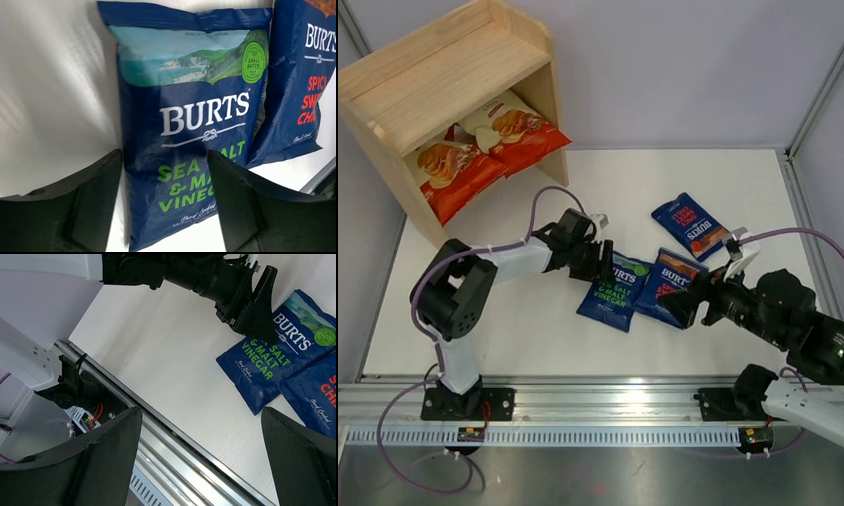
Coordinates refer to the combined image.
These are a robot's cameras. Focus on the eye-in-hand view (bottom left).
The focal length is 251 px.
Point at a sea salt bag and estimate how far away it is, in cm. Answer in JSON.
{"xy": [284, 357], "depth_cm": 40.1}
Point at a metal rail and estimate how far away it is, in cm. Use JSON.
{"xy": [175, 459], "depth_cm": 46.0}
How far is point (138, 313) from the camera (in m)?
0.640
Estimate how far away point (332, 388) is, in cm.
35.3
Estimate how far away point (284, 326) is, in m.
0.414
